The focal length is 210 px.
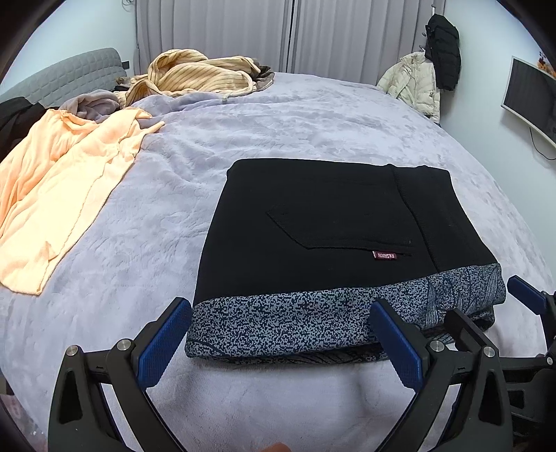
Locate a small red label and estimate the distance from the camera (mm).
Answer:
(385,256), 140 mm

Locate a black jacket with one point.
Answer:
[443, 52]

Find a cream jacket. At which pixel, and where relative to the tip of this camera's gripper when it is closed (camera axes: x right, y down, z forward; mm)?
(412, 83), offset (1116, -1320, 1059)

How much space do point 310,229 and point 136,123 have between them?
0.534 m

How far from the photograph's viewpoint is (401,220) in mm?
164

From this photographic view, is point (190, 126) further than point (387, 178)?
Yes

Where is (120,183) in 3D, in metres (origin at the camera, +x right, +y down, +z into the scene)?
(-0.259, -0.087, 0.270)

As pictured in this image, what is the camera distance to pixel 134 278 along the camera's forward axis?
0.166 m

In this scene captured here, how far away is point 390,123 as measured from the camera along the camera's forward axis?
52.1cm

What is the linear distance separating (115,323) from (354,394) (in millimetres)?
196

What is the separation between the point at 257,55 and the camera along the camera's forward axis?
4.073 ft

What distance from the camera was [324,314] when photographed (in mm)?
115

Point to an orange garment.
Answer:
(59, 195)

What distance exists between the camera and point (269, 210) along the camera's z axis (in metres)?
0.169

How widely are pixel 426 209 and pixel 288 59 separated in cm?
177.9

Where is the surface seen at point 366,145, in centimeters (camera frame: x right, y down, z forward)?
(17.1, -18.0, 36.9)

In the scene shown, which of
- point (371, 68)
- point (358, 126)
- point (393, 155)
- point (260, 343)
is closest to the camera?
point (260, 343)

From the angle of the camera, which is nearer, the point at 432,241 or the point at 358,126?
the point at 432,241

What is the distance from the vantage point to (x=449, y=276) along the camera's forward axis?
5.07 inches

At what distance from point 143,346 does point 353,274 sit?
0.397 feet

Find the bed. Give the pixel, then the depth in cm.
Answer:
(313, 118), 43.4 cm

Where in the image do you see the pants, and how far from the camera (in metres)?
(334, 223), 0.157 metres

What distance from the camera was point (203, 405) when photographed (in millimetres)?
103
